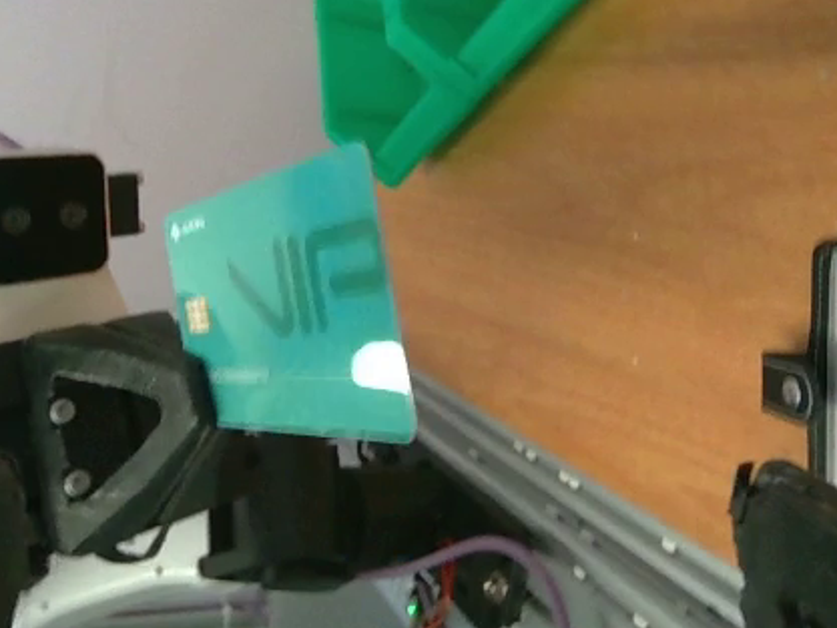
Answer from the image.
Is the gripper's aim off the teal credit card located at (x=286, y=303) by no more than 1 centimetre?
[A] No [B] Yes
[A]
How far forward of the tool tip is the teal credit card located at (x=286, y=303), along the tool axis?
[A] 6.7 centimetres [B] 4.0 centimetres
[A]
